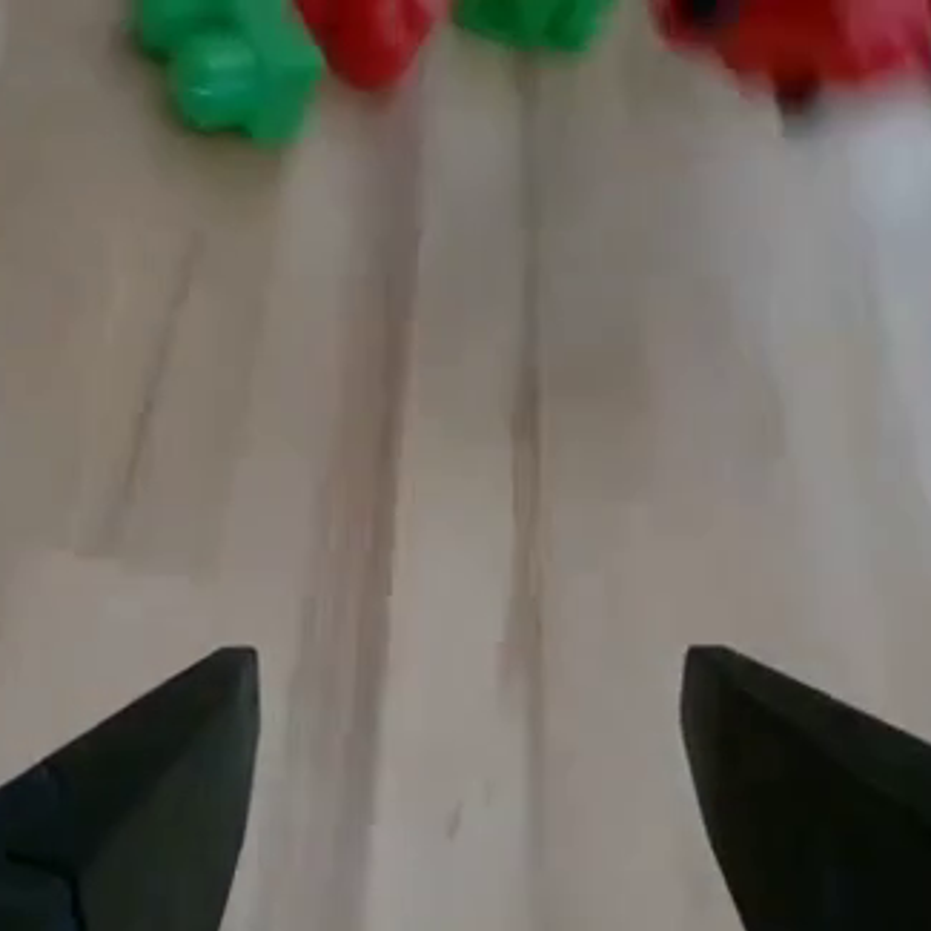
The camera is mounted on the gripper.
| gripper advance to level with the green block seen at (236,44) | 22 centimeters. |
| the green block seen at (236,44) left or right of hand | Left. |
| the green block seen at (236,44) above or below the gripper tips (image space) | Above. |
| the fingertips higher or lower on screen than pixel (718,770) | Higher. |
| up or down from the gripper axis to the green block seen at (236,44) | Up. |
